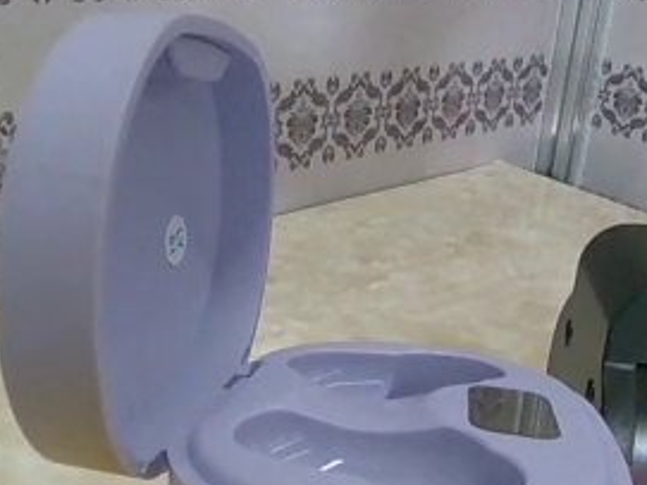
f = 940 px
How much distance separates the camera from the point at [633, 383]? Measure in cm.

18.2 cm.

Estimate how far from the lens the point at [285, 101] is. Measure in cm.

70.0 cm.

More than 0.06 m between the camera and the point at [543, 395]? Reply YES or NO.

YES.

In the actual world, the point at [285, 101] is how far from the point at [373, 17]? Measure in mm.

106 mm.

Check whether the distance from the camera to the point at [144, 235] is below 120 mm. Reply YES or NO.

YES.

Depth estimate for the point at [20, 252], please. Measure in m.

0.066 m.

